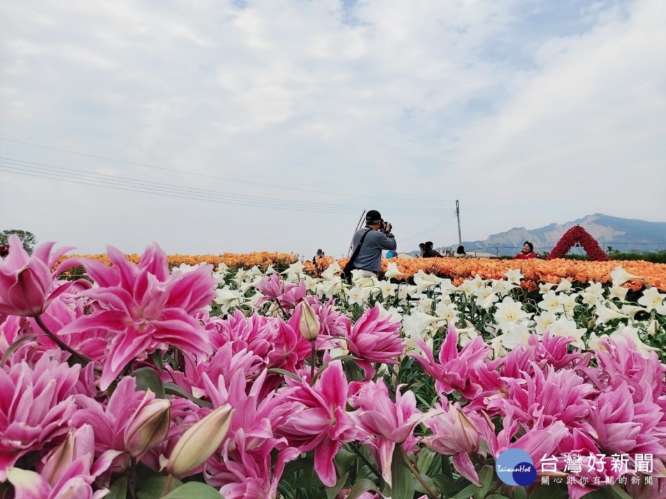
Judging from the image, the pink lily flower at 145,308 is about 8.2 in long.
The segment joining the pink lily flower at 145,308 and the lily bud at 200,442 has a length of 7.7 in.
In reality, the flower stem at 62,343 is 0.3 in wide.
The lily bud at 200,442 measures 1.6 in across.
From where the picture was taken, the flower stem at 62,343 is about 35.1 in away.
